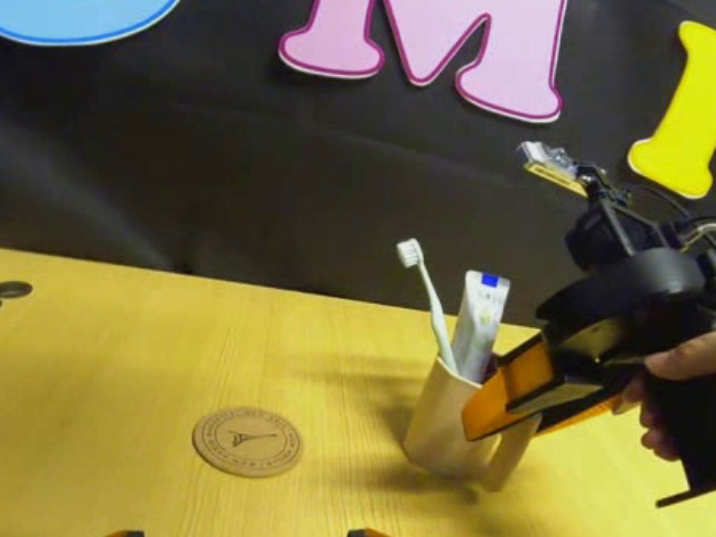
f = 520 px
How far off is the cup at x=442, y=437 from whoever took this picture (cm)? 38.5 centimeters
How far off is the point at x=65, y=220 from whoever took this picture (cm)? 60.6 centimeters
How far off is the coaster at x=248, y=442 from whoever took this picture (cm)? 36.9 centimeters
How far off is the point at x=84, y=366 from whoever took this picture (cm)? 41.2 centimeters
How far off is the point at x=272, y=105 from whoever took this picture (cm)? 57.1 centimeters
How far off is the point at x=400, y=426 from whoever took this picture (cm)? 45.0 centimeters
